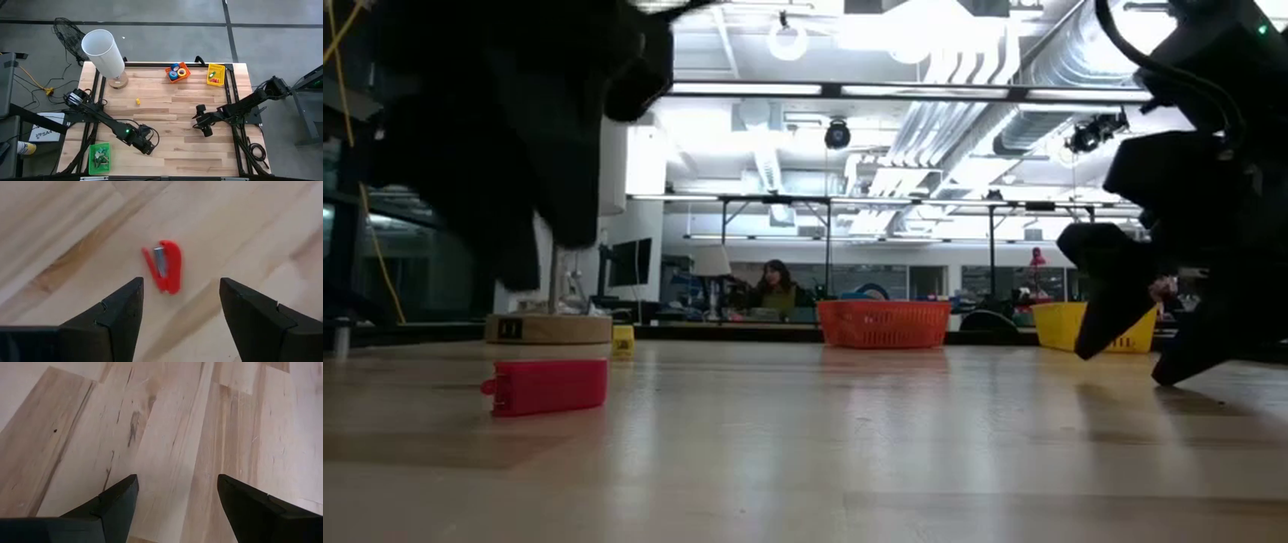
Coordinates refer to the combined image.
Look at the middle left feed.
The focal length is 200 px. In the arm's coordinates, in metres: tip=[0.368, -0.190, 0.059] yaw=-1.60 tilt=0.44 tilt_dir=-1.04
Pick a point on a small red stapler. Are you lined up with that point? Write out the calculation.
Small red stapler: pixel (165, 267)
Going straight down, the gripper lands at: (160, 276)
Offset right in the image ≈ 0.003 m
Offset up in the image ≈ 0.005 m
Image right, in the arm's axes = (cos(yaw), sin(yaw)) = (cos(-1.60), sin(-1.60)) = (-0.029, -1.000)
Image up, in the arm's axes = (-sin(yaw), cos(yaw)) = (1.000, -0.029)
Move = offset right * image right + offset up * image up = 0.003 * (-0.029, -1.000) + 0.005 * (1.000, -0.029) = (0.005, -0.003) m
Goal = tip + move = (0.368, -0.190) + (0.005, -0.003) = (0.373, -0.193) m
Length of the move = sqrt(0.005^2 + (-0.003)^2) = 0.006 m
Lined up (within 0.02 m)? 0.006 < 0.02, so yes
